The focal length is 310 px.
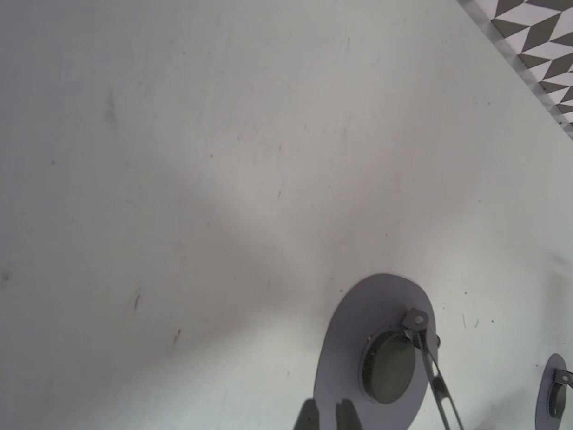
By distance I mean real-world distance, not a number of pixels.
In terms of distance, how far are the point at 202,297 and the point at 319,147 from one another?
72 mm

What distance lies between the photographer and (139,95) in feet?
0.32

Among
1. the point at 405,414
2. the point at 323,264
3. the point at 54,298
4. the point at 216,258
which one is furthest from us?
the point at 405,414

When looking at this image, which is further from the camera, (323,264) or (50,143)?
(323,264)

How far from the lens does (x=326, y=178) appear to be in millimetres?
133

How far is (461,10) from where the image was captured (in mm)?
185

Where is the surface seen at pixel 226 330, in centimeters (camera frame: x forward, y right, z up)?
(10.9, -2.0, -3.8)

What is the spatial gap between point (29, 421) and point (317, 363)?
91mm

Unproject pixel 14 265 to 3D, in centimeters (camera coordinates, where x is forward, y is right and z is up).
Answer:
(8.2, -6.5, -1.2)

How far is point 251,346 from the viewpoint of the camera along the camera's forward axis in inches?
4.46

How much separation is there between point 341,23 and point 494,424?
10.89 inches

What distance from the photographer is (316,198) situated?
13.0 centimetres

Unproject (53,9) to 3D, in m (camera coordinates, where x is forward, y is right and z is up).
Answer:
(0.088, -0.057, 0.047)

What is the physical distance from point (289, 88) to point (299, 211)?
1.77 inches

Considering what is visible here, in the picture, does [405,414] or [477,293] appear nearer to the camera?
[405,414]

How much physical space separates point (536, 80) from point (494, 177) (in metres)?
0.14

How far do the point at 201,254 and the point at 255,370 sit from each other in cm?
4.5

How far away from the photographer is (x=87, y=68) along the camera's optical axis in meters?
0.09

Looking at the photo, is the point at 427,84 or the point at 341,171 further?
the point at 427,84

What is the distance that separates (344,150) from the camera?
139 mm

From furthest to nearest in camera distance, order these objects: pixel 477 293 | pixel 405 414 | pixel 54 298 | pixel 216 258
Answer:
pixel 477 293
pixel 405 414
pixel 216 258
pixel 54 298

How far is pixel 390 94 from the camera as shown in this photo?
155 millimetres

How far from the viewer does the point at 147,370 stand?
0.314 ft
